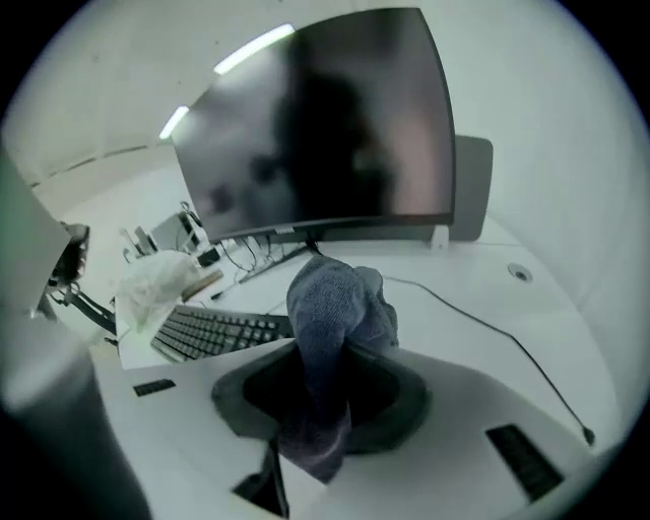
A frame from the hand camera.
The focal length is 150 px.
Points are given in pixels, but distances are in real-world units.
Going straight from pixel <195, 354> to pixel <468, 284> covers 49.5cm.
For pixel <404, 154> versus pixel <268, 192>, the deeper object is pixel <268, 192>.
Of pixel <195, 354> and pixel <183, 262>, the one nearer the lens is pixel <195, 354>.
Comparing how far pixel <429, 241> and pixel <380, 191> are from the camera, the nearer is pixel <380, 191>.
